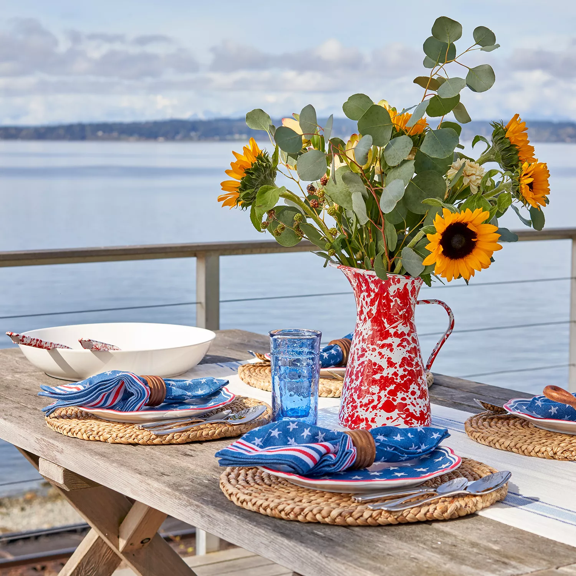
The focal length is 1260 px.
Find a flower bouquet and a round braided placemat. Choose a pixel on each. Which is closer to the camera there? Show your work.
Flower bouquet: at (394, 212), depth ≈ 189.8 cm
Round braided placemat: at (342, 504), depth ≈ 162.6 cm
Comparison: 162.6 < 189.8
Closer: round braided placemat
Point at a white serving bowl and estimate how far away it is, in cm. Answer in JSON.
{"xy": [132, 353], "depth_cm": 227.3}
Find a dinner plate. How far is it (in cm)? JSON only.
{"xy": [379, 473], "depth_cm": 170.7}
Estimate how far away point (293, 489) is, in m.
1.69
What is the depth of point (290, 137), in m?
1.91
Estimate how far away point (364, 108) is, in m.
1.89
